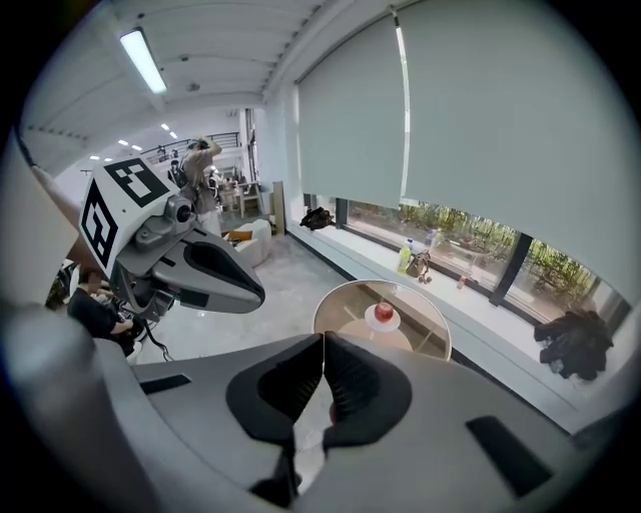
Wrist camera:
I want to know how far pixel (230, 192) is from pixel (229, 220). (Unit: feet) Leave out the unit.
5.4
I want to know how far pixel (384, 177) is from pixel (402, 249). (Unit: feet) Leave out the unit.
2.3
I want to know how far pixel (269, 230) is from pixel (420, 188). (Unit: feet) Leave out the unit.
7.0
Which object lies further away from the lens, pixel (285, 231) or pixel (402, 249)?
pixel (285, 231)
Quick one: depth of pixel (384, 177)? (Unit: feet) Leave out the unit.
4.1
